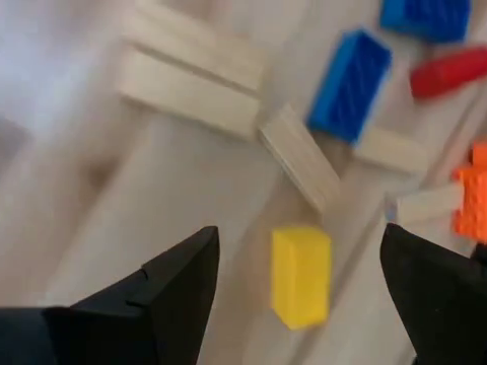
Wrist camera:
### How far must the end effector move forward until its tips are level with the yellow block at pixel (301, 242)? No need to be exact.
That'd be 0.08 metres.

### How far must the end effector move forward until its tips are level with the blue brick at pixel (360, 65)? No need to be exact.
That'd be 0.12 metres.

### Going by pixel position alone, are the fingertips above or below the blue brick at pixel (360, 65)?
The fingertips appear below the blue brick at pixel (360, 65) in the picture.

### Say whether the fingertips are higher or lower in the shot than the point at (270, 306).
In the shot, the fingertips appear higher than the point at (270, 306).

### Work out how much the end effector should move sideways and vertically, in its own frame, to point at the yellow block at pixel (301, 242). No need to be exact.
It's 0.01 metres right and 0.05 metres down.

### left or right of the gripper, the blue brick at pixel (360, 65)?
It's right for the blue brick at pixel (360, 65).

